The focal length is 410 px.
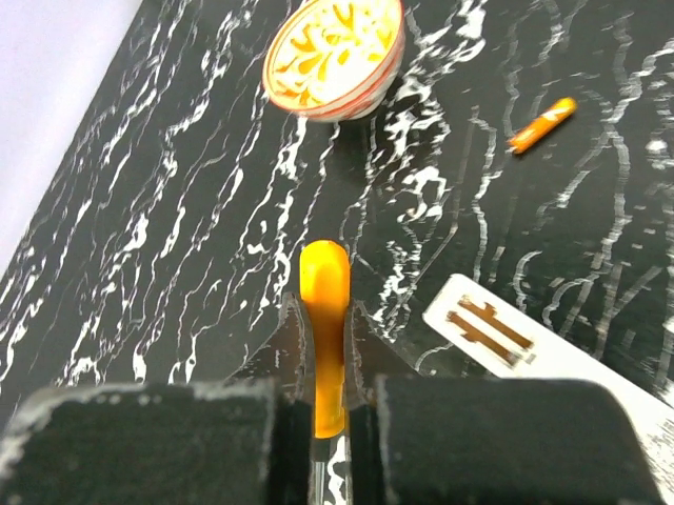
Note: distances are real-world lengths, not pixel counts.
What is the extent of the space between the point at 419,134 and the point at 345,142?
0.063m

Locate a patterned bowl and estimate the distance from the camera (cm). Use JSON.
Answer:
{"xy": [335, 53], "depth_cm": 34.8}

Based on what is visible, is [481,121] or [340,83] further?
[340,83]

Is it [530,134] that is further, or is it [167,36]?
[167,36]

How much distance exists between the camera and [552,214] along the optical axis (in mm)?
248

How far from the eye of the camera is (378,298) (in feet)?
0.926

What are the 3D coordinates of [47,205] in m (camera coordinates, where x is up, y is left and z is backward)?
(0.068, 0.389, -0.541)

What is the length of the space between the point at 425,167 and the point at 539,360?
0.153 meters

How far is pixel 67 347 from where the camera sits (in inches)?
16.65

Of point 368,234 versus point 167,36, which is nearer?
point 368,234

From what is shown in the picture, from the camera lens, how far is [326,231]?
320 millimetres

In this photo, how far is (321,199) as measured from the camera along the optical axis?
333mm

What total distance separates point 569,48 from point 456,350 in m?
0.218

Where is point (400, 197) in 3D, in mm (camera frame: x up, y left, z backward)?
(43, -43, -300)

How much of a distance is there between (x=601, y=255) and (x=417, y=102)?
17.4cm

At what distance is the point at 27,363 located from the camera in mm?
446

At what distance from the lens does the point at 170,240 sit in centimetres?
40.3

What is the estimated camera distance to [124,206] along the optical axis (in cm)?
45.7
